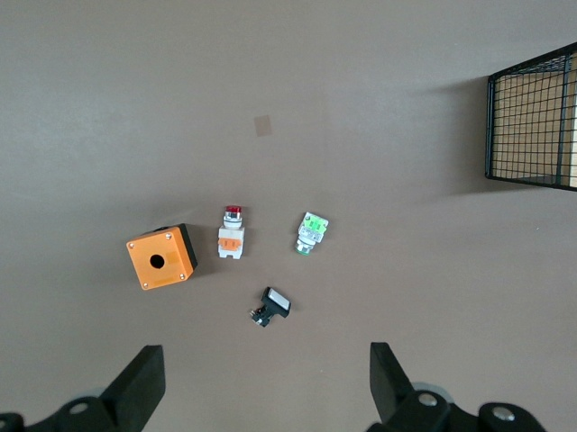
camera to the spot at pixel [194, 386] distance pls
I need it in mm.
627 millimeters
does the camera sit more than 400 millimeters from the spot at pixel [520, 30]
yes
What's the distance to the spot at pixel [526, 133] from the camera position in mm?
503 millimeters
